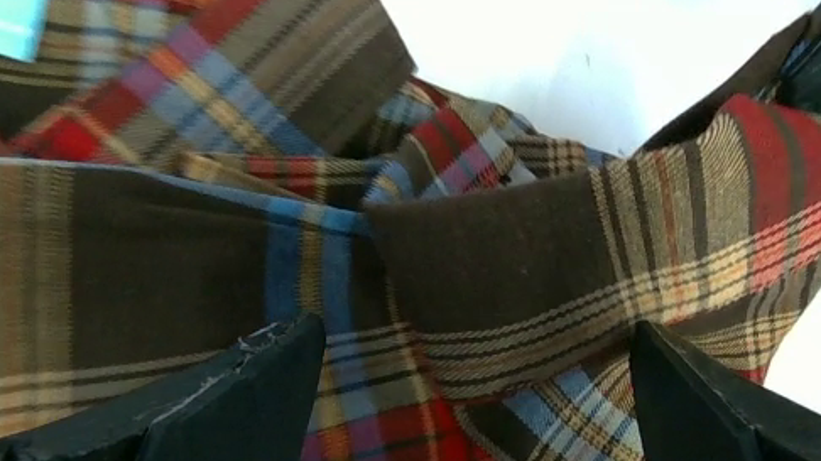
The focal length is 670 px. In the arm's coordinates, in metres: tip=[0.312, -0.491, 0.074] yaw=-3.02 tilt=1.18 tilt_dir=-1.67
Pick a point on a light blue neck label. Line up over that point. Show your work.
Light blue neck label: pixel (2, 0)
Spot straight below the gripper: (473, 335)
Gap right in the picture ≈ -0.104 m
Gap up in the picture ≈ 0.074 m
Picture right, in the arm's axes = (cos(yaw), sin(yaw)) = (cos(-3.02), sin(-3.02)) = (-0.993, -0.121)
Picture up, in the arm's axes = (-sin(yaw), cos(yaw)) = (0.121, -0.993)
Move = gap right × picture right + gap up × picture up = -0.104 × (-0.993, -0.121) + 0.074 × (0.121, -0.993) = (0.112, -0.061) m
New position = tip + move = (0.312, -0.491) + (0.112, -0.061) = (0.424, -0.552) m
Length of the move = √(0.112² + (-0.061)²) = 0.128 m
Lined up before the move (within 0.02 m)? 0.128 ≥ 0.02, so no
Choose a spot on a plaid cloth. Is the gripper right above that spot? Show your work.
Plaid cloth: pixel (220, 157)
Spot straight below the gripper: (473, 335)
Gap right in the picture ≈ -0.054 m
Gap up in the picture ≈ 0.042 m
Picture right, in the arm's axes = (cos(yaw), sin(yaw)) = (cos(-3.02), sin(-3.02)) = (-0.993, -0.121)
Picture up, in the arm's axes = (-sin(yaw), cos(yaw)) = (0.121, -0.993)
Move = gap right × picture right + gap up × picture up = -0.054 × (-0.993, -0.121) + 0.042 × (0.121, -0.993) = (0.059, -0.035) m
New position = tip + move = (0.312, -0.491) + (0.059, -0.035) = (0.371, -0.526) m
Length of the move = √(0.059² + (-0.035)²) = 0.069 m
Lined up (within 0.02 m)? 0.069 ≥ 0.02, so no
